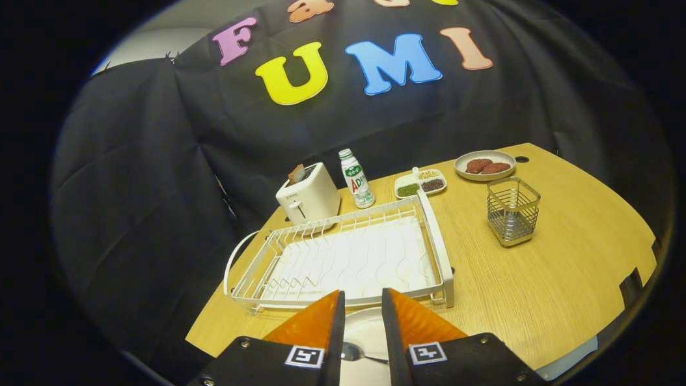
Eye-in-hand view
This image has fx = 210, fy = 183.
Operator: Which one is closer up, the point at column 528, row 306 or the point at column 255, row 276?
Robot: point at column 528, row 306
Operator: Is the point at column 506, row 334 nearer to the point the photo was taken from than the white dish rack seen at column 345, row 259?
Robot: Yes.
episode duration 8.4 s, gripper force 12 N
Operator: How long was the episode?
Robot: 8.4 s
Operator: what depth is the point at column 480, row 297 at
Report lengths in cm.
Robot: 20.9
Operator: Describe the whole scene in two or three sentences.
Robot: A white dish rack sits on a light wood table, with a toaster, a bottle, a divided dish of food, a plate with reddish-brown food and a metal wire basket around it. Black fabric hangs behind the table with large colorful letters on it. Two orange and black gripper fingers with square markers come in from the bottom edge.
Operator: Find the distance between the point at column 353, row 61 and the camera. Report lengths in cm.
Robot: 74.0
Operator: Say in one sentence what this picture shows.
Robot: A gripper's view of a wooden table with kitchen items on it, in front of a black cloth with colorful letters.
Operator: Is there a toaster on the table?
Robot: Yes, a white one.
